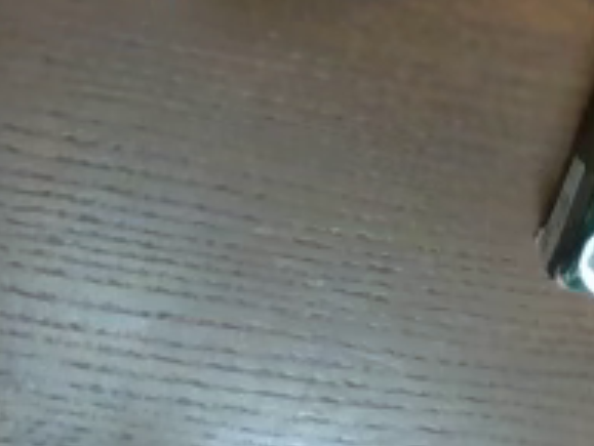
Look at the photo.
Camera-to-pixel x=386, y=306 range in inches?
9.0
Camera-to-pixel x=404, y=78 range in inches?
8.4
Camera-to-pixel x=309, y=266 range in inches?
8.9
